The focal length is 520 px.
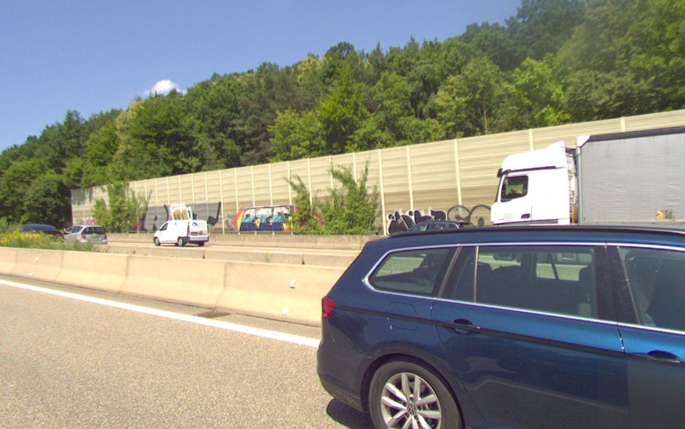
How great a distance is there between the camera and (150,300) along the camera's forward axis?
10222 mm

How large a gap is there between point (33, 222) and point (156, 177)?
123ft

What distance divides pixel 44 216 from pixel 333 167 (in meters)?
57.6

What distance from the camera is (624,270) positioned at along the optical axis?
8.66 feet

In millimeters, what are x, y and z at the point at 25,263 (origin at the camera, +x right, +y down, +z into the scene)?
(-9418, 1409, 15186)

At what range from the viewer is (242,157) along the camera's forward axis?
69.9 meters

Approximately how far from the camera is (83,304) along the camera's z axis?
10025 millimetres

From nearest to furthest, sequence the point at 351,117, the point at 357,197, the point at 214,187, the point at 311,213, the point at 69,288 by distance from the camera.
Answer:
the point at 69,288 → the point at 357,197 → the point at 311,213 → the point at 214,187 → the point at 351,117

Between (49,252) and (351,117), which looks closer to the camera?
(49,252)

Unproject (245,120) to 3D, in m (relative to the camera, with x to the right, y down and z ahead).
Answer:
(-13.34, -12.63, 71.25)

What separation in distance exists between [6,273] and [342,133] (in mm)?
37395

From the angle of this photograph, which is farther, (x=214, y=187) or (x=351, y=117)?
(x=351, y=117)

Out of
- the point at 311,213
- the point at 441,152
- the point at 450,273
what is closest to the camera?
the point at 450,273

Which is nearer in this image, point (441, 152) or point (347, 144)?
point (441, 152)

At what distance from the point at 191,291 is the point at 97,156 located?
56953 mm

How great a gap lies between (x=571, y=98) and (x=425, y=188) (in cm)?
860

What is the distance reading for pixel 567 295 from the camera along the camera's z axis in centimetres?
383

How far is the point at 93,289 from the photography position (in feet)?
38.5

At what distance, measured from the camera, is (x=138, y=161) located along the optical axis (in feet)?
173

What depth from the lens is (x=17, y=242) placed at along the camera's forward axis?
17.5 metres

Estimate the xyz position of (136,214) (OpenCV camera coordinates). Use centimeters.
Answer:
(-2039, -6, 5084)

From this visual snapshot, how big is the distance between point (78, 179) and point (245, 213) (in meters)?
30.9

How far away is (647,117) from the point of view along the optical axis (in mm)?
22677
